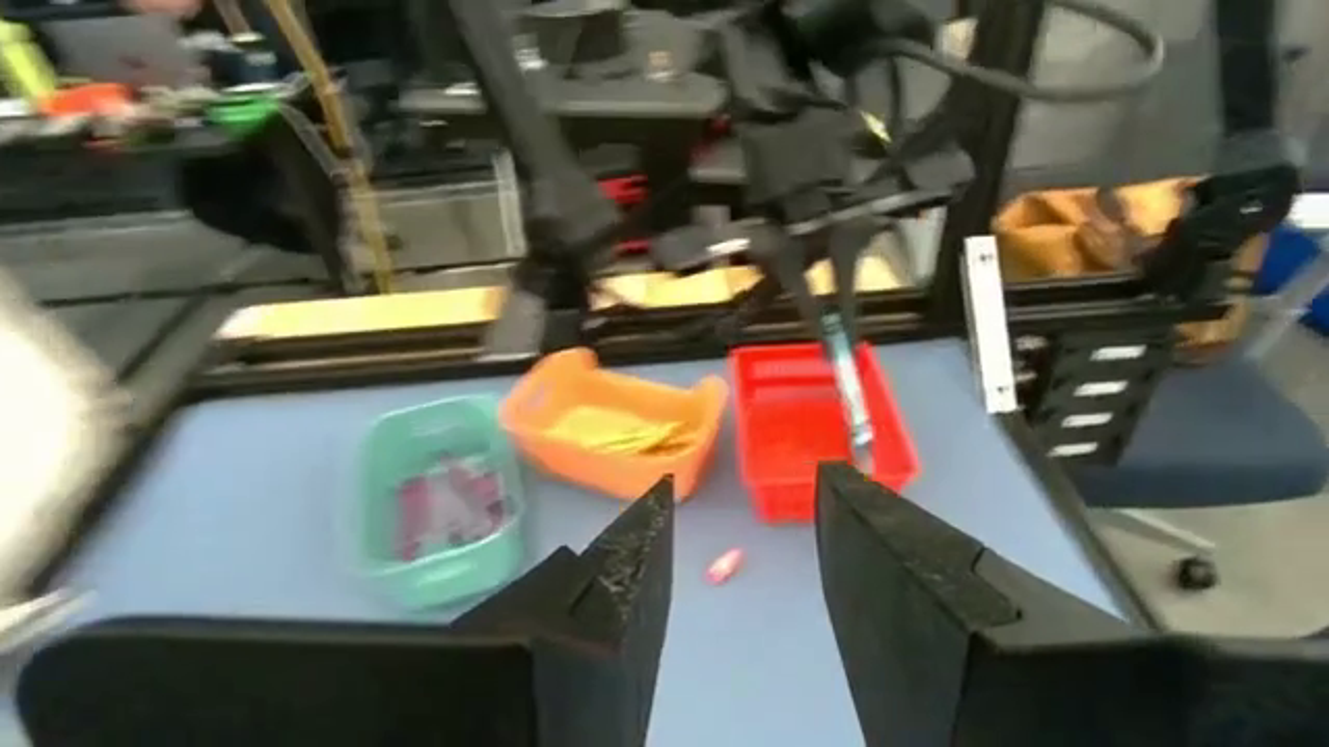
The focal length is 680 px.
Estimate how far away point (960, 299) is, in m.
0.611
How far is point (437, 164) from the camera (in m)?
2.998
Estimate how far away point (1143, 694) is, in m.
0.041
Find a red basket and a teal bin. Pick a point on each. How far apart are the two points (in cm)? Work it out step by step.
Red basket: pixel (785, 395), depth ~ 56.6 cm
Teal bin: pixel (437, 453), depth ~ 53.5 cm
Gap across the image ~ 28.6 cm
Depth gap = 56.6 - 53.5 = 3.1 cm
Total distance = sqrt(gap across the image**2 + depth gap**2) = sqrt(28.6**2 + 3.1**2) = 28.8 cm
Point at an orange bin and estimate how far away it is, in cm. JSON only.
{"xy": [565, 384], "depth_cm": 56.8}
